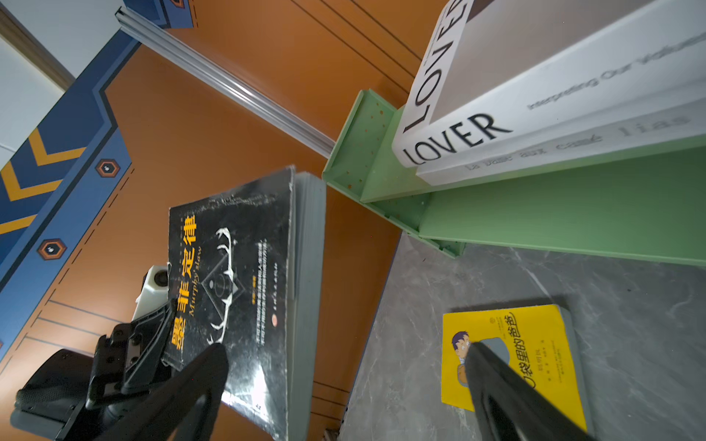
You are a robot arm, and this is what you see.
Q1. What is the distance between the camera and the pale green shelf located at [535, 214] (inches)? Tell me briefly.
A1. 13 inches from the camera.

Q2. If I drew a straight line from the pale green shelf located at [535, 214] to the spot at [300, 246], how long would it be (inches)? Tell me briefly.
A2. About 13 inches, straight-line.

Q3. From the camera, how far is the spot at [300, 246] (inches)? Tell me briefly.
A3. Approximately 6 inches.

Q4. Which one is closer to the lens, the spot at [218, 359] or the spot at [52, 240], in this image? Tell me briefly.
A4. The nearer one is the spot at [218, 359].

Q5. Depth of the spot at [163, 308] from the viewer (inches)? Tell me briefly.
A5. It's about 10 inches away.

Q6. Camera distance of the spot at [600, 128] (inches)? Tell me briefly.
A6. I'd estimate 5 inches.

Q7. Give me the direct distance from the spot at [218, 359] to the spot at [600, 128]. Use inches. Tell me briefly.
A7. Best guess: 8 inches.

